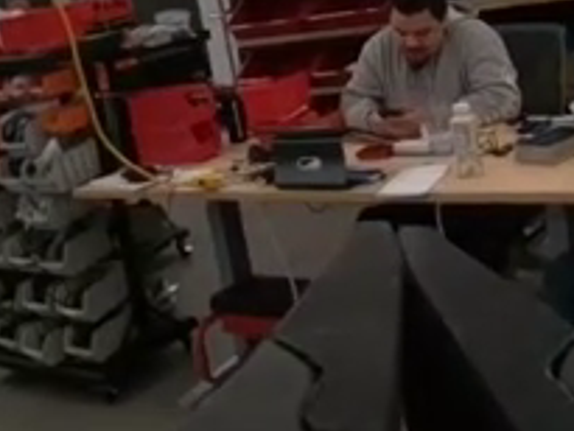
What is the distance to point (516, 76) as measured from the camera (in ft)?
9.875

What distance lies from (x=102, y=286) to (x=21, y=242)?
0.345 meters

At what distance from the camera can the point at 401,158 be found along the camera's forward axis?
260.9 centimetres

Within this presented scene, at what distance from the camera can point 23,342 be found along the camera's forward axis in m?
3.468

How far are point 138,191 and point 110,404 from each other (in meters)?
0.872

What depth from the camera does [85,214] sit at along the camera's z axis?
10.789 feet

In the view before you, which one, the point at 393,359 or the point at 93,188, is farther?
the point at 93,188

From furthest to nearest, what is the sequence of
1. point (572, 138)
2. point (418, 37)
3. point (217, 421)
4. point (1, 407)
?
1. point (1, 407)
2. point (418, 37)
3. point (572, 138)
4. point (217, 421)

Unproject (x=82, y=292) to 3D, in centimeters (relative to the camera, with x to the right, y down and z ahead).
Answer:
(-72.7, 26.8, 330.3)

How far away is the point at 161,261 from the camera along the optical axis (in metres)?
3.580

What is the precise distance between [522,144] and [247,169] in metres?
0.843

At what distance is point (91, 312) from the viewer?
10.846 feet

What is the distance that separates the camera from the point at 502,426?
2.61 inches

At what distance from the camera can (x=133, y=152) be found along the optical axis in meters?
3.156

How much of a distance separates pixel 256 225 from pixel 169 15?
0.887 metres

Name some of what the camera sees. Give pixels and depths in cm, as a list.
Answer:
- desk (502,180): 224.0 cm

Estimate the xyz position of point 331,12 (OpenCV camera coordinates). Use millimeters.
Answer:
(276, -1254, 5500)

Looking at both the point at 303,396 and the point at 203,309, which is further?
the point at 203,309
